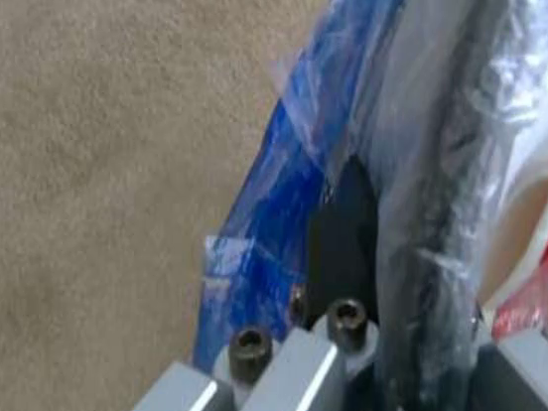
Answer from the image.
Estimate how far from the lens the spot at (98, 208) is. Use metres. Roughly 0.379 m.
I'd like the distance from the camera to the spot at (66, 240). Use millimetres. About 369 mm.
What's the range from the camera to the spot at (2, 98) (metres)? Close to 0.373 m.
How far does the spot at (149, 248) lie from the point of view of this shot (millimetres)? Its depth is about 384 mm.
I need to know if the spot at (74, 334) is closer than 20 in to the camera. yes
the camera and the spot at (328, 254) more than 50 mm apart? yes
